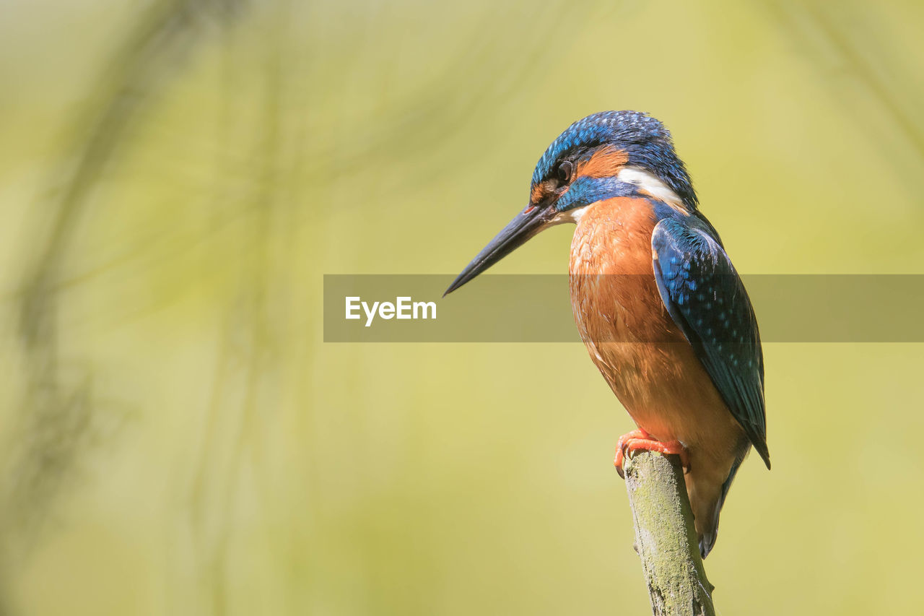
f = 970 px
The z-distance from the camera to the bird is 266 mm.
